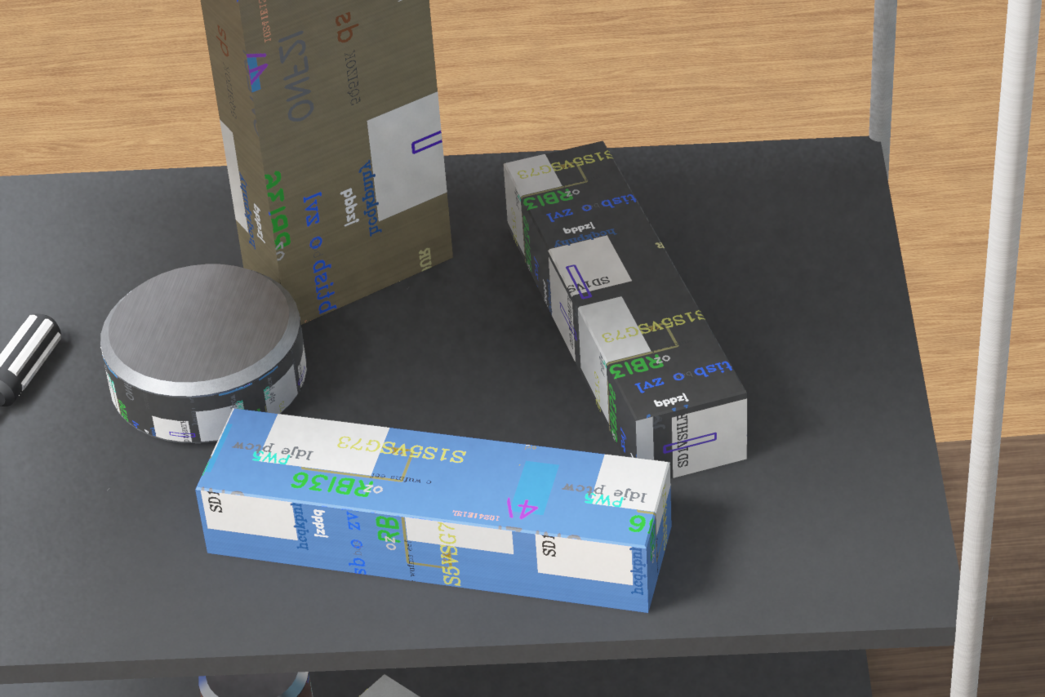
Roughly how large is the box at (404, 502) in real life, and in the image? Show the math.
Real span ≈ 18.5 cm
Edges: (202, 475), (667, 538)
Span in pixels = √((667 − 202)² + (538 − 475)²) = 469 px
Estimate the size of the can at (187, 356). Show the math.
Real span ≈ 8.3 cm
Edges: (107, 374), (301, 332)
Span in pixels = √((301 − 107)² + (374 − 332)²) = 198 px
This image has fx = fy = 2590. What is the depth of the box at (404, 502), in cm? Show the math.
Depth = focal length × real span / span in pixels = 2590 × 18.5 / 469 = 102.2 cm
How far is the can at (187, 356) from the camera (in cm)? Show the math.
Depth = focal length × real span / span in pixels = 2590 × 8.3 / 198 = 108.6 cm
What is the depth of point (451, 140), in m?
3.31
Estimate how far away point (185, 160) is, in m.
3.31
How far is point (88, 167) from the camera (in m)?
3.31
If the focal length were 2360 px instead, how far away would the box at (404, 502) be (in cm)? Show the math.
Depth = focal length × real span / span in pixels = 2360 × 18.5 / 469 = 93.1 cm
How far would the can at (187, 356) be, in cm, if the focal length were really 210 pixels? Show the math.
Depth = focal length × real span / span in pixels = 210 × 8.3 / 198 = 8.8 cm
